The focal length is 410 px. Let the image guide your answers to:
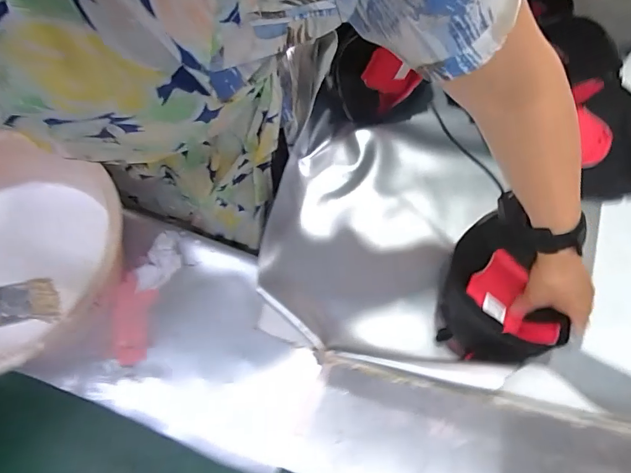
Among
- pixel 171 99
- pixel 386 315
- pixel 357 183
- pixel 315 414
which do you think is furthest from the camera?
pixel 357 183

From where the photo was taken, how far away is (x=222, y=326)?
566mm

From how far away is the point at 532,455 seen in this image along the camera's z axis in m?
0.521

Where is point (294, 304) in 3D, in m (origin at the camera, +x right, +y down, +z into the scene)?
(-0.029, 0.094, 0.572)

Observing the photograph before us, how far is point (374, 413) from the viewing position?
52.6 cm

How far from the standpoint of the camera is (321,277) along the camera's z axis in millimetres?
599

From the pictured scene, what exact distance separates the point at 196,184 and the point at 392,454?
0.456 metres

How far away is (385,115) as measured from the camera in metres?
0.703

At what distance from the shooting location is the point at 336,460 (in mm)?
500

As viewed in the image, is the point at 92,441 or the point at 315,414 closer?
the point at 315,414

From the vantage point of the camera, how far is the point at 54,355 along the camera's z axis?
1.709ft

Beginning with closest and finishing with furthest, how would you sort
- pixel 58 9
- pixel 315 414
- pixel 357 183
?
pixel 58 9
pixel 315 414
pixel 357 183

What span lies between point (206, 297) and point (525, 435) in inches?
18.10

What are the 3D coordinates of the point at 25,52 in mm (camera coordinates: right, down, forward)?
(-166, -106, 235)

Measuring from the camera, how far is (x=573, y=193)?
41.6 centimetres

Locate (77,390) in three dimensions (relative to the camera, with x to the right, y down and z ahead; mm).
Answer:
(-309, 201, 533)

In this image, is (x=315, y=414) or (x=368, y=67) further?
(x=368, y=67)

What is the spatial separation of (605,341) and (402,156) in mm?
407

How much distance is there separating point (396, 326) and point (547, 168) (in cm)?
28.7

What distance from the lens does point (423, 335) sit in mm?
571

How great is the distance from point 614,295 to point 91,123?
0.726 meters

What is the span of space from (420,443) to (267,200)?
1.310 ft

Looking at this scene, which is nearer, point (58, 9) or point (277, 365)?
point (58, 9)
